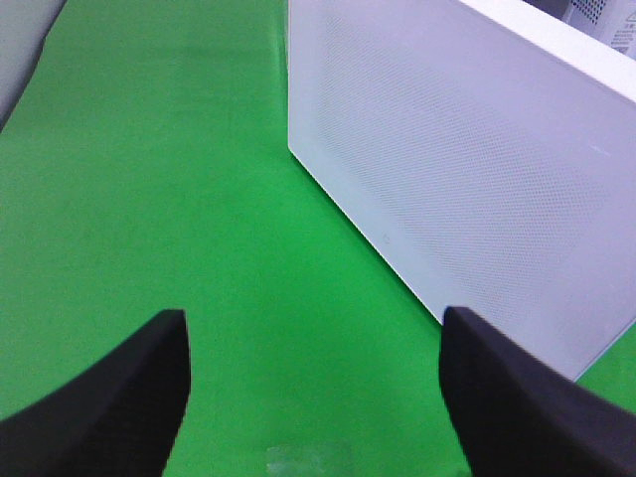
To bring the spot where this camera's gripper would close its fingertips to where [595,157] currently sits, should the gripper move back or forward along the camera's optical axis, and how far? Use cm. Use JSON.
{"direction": "forward", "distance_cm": 10.2}

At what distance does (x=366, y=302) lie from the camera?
417 millimetres

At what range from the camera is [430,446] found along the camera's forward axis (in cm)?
33.9

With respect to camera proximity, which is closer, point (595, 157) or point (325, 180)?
point (595, 157)

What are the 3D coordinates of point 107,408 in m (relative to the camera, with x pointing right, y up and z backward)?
(-0.032, -0.030, -0.077)

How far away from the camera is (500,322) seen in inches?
12.82

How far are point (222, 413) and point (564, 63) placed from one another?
0.31 m

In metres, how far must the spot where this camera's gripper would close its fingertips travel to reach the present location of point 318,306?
0.30

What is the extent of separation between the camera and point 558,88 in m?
0.23

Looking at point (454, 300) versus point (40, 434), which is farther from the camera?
point (454, 300)

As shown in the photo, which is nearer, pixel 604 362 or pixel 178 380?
pixel 178 380

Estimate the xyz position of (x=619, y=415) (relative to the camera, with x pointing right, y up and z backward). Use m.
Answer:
(0.045, -0.030, -0.073)

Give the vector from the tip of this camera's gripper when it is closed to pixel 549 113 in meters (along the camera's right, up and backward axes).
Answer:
(0.111, 0.081, -0.116)

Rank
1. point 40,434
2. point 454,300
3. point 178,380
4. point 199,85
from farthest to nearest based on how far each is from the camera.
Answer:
point 199,85, point 454,300, point 178,380, point 40,434

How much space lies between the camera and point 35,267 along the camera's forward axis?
447 millimetres

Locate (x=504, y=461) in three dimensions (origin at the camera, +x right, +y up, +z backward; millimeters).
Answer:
(33, -44, -88)

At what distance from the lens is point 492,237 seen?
0.30 metres

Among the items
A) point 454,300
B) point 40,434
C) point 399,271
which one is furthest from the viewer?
point 399,271

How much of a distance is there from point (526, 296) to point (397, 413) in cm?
13.0

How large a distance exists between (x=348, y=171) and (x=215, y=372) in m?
0.20

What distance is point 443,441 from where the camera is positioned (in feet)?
1.12

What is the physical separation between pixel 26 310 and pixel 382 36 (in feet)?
1.18

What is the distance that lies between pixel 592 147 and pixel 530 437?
0.602 ft

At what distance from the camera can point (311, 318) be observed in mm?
408

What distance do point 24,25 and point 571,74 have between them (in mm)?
768

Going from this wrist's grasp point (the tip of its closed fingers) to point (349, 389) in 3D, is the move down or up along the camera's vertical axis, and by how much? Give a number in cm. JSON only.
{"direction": "down", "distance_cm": 9.7}

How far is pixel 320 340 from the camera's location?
0.39 m
